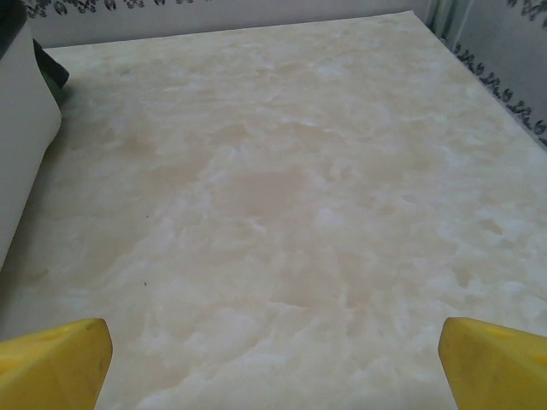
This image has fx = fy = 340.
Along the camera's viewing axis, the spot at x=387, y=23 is 42.7cm out.
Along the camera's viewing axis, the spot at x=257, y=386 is 17.0cm out.
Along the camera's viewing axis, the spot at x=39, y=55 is 30.3cm out.
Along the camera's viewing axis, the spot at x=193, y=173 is 27.0cm out.
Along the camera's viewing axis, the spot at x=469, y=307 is 19.1cm out.
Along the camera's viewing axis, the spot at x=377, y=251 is 21.7cm out.
